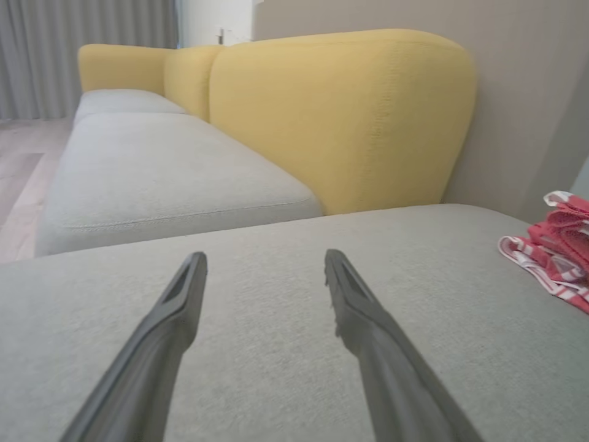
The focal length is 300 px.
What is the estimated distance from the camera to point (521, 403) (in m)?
0.22

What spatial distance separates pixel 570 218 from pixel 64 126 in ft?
10.99

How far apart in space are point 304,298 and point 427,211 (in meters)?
0.39

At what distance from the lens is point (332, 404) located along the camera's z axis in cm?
19.5

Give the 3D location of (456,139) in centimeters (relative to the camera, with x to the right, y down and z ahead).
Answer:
(36.8, -18.7, 72.4)

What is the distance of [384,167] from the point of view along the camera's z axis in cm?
65.3

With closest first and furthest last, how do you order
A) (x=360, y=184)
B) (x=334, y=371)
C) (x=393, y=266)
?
(x=334, y=371)
(x=393, y=266)
(x=360, y=184)

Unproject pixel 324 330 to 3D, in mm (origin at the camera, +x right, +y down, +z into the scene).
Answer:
(25, 92, 251)

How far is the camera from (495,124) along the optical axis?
2.350ft

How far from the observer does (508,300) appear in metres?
0.33

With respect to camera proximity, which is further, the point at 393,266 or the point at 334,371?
the point at 393,266

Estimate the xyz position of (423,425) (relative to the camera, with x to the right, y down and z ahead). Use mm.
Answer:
(23, 37, 54)

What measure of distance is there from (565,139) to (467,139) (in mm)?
183

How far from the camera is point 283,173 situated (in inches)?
30.20

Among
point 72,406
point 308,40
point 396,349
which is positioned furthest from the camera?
point 308,40

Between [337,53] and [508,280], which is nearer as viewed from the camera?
[508,280]

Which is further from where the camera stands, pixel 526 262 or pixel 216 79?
pixel 216 79

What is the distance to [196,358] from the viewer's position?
20.8 cm

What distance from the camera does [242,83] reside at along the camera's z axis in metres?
1.09

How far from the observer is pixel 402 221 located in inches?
19.82

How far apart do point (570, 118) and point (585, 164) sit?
0.24 m

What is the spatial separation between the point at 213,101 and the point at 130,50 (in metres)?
1.53

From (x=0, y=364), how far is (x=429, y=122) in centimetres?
73.9
